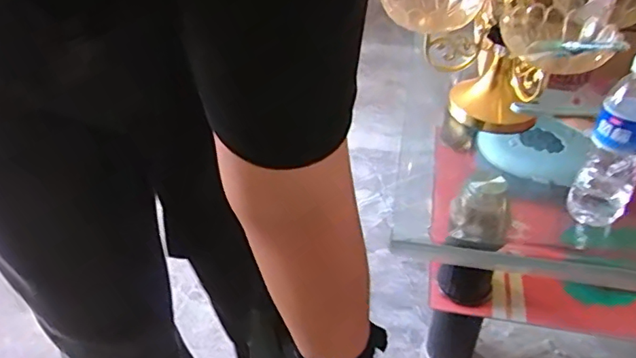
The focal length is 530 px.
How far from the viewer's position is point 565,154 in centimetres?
97.6

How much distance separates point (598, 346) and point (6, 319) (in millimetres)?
1137

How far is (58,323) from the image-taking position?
508 mm

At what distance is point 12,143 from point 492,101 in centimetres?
63.9

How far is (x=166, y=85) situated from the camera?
0.38m

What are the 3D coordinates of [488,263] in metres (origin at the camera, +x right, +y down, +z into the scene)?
(0.225, 0.110, 0.686)

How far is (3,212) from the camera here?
1.532ft

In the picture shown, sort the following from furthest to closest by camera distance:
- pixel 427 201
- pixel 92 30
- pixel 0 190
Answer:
pixel 427 201 > pixel 0 190 > pixel 92 30

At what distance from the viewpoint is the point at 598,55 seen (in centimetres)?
58.2

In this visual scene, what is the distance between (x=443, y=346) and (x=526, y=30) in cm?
55.3

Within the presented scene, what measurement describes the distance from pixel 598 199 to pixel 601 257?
70mm

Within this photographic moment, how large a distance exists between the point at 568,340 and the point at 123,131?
0.95 meters

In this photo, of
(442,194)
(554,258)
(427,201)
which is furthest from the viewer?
(427,201)

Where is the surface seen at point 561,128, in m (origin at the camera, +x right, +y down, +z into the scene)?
(0.468, -0.096, 0.983)

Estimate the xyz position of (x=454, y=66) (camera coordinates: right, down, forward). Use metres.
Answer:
(0.210, -0.173, 0.793)

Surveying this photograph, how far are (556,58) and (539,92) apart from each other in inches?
4.07

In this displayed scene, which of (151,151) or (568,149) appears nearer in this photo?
(151,151)

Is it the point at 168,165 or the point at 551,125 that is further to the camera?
the point at 551,125

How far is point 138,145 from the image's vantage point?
0.41m

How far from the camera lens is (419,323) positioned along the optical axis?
3.422ft

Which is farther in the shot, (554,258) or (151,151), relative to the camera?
(554,258)

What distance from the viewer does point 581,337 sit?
102.4cm

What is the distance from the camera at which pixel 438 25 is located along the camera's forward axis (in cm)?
73.3
